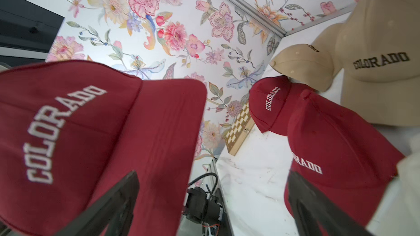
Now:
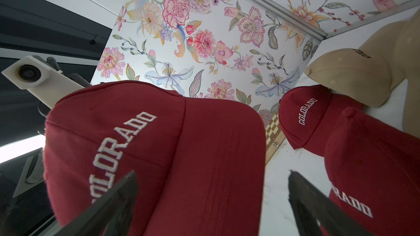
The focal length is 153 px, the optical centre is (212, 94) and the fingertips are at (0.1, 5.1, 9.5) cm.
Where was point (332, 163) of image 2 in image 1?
[294, 137]
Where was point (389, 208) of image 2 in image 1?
[332, 164]
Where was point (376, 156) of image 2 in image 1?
[324, 126]
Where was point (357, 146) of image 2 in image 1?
[311, 120]
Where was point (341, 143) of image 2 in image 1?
[300, 119]
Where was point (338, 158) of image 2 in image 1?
[298, 132]
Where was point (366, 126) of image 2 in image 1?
[317, 103]
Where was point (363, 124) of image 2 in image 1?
[315, 102]
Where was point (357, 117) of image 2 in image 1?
[311, 97]
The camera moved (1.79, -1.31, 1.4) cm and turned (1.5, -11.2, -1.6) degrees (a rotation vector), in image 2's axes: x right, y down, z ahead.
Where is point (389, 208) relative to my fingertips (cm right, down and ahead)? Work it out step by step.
Match in image 1: (332, 164)
Lens distortion: small, but non-square pixels can throw off triangulation
Estimated depth ≈ 17.8 cm
Right of the camera ≈ 20.7 cm
Down from the camera ≈ 12.4 cm
From the fingertips = (right, down, depth) − fingertips = (20.7, 12.4, 17.8) − (0.1, 5.1, 9.5) = (20.6, 7.3, 8.3) cm
Is that point where the fingertips would close? no
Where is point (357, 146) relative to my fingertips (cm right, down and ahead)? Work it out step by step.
Match in image 1: (311, 120)
Lens distortion: small, but non-square pixels can throw off triangulation
Estimated depth ≈ 20.2 cm
Right of the camera ≈ 19.2 cm
Down from the camera ≈ 6.4 cm
From the fingertips = (right, down, depth) − fingertips = (19.2, 6.4, 20.2) − (0.1, 5.1, 9.5) = (19.1, 1.3, 10.7) cm
Is that point where the fingertips would close? no
